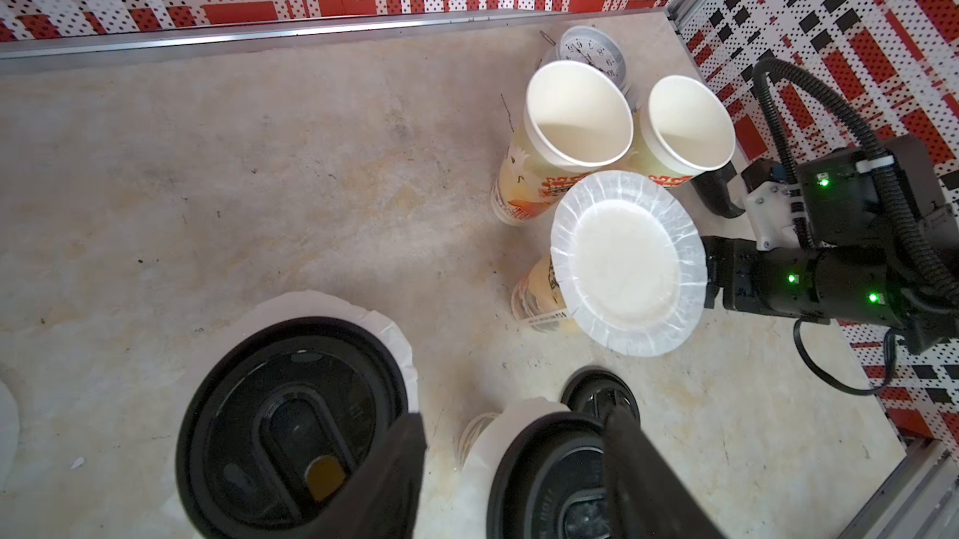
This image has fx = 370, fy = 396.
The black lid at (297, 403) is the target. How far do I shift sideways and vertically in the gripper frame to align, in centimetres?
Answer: left: 9.1 cm and down: 4.7 cm
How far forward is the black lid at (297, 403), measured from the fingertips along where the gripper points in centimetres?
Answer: 4.4 cm
